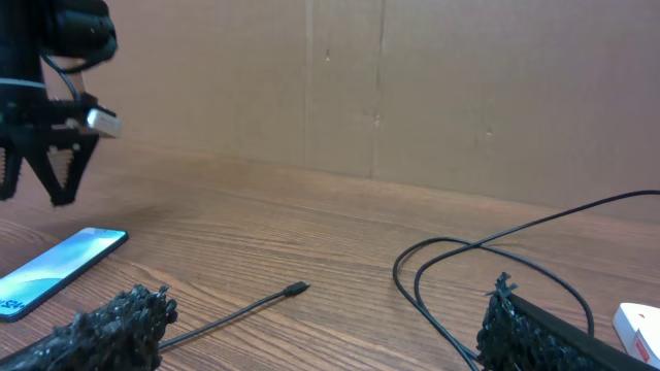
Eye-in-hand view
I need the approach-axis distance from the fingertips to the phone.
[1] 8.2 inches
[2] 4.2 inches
1

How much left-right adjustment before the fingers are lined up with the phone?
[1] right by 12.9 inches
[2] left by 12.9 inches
2

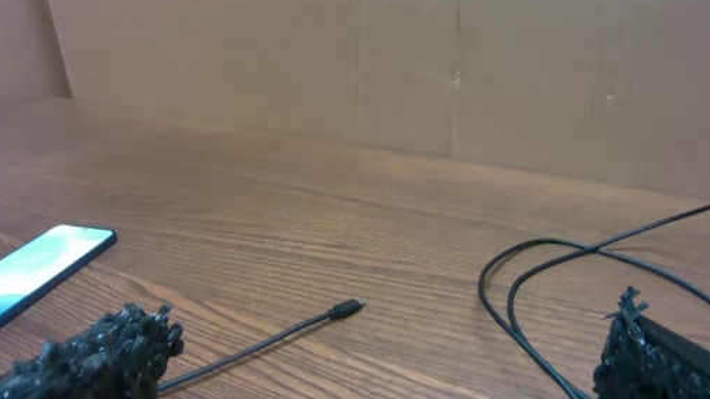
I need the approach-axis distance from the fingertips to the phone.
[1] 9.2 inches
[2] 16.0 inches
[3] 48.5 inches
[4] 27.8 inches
1

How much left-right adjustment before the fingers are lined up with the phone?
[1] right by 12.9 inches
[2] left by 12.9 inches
2

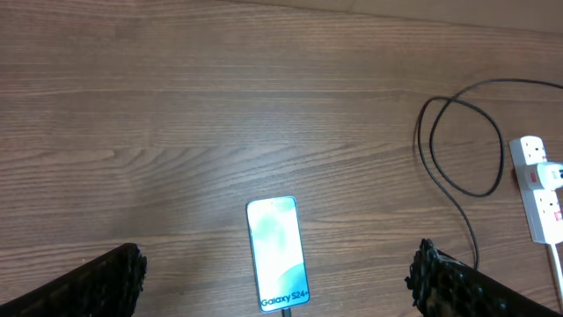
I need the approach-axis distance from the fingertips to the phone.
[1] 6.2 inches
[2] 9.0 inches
2

